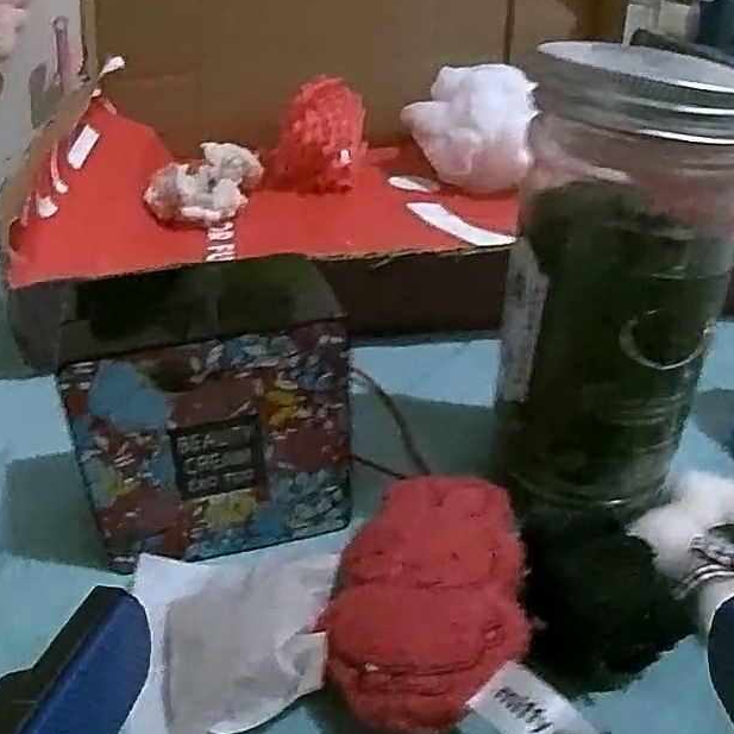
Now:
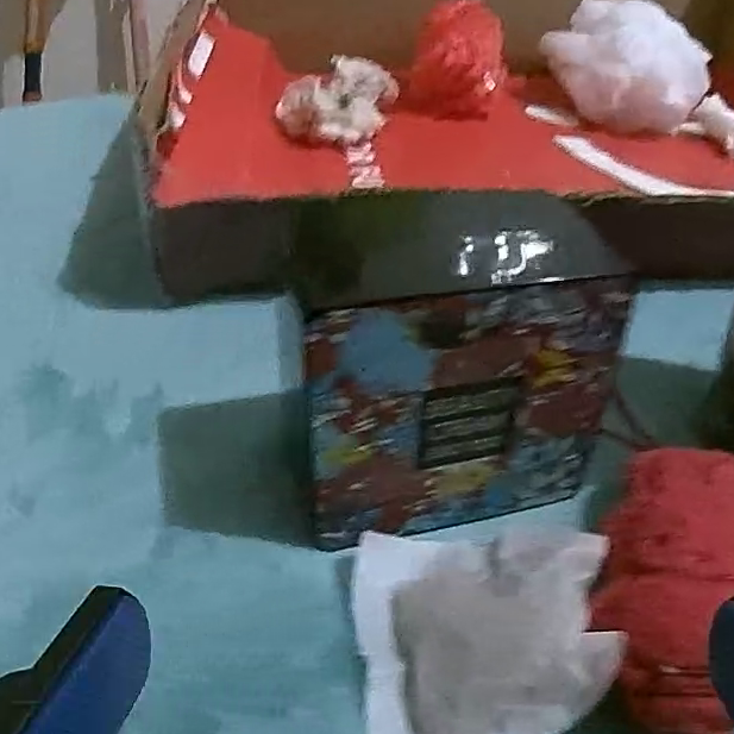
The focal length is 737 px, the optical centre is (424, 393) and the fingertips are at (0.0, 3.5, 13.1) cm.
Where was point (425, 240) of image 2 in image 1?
[172, 300]
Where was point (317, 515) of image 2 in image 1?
[107, 541]
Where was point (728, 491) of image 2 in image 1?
[457, 511]
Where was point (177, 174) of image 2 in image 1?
[31, 259]
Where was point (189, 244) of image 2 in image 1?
[40, 319]
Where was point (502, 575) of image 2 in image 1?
[247, 588]
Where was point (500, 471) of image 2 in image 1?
[263, 502]
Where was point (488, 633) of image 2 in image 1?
[215, 634]
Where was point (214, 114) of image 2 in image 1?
[88, 202]
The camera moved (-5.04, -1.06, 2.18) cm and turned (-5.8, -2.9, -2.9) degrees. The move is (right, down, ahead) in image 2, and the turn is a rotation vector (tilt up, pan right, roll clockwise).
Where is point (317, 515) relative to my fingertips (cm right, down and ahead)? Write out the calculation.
Same point in image 1: (107, 541)
Lens distortion: too large to triangulate
Depth by eye ≈ 15.8 cm
Right of the camera = (x - centre x) * depth / focal length = (317 - 424) * 15.8 / 737 = -2.3 cm
Down from the camera = (y - centre y) * depth / focal length = (515 - 393) * 15.8 / 737 = 2.6 cm
From the fingertips = (right, down, depth) - fingertips = (-2.3, 2.6, 15.8) - (0.0, 3.5, 13.1) = (-2.3, -0.9, 2.7) cm
Between the fingers? no
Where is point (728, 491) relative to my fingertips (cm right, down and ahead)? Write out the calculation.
Same point in image 1: (457, 511)
Lens distortion: too large to triangulate
Depth by eye ≈ 15.0 cm
Right of the camera ≈ 6.6 cm
Down from the camera ≈ 2.1 cm
From the fingertips = (right, down, depth) - fingertips = (6.6, 2.1, 15.0) - (0.0, 3.5, 13.1) = (6.6, -1.4, 1.9) cm
Between the fingers? no
